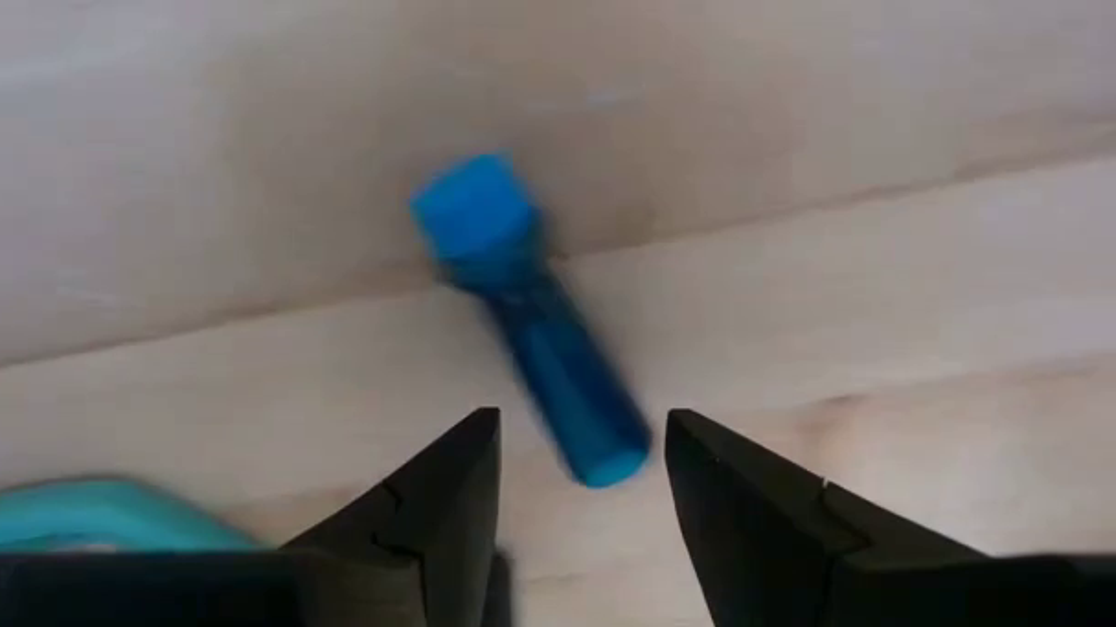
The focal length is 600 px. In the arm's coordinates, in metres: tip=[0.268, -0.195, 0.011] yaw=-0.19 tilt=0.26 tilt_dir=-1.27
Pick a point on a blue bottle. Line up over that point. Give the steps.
Blue bottle: pixel (532, 313)
Where the gripper would land: (587, 439)
Error right in the picture: about -0.009 m
Error up in the picture: about 0.022 m
Picture right, in the arm's axes = (cos(yaw), sin(yaw)) = (cos(-0.19), sin(-0.19)) = (0.982, -0.189)
Picture up, in the arm's axes = (-sin(yaw), cos(yaw)) = (0.189, 0.982)
Move = error right * picture right + error up * picture up = -0.009 * (0.982, -0.189) + 0.022 * (0.189, 0.982) = (-0.005, 0.023) m
New position = tip + move = (0.268, -0.195) + (-0.005, 0.023) = (0.263, -0.172) m
Length of the move = sqrt((-0.005)^2 + 0.023^2) = 0.024 m
Already lined up (within 0.02 m)? 0.024 >= 0.02, so no
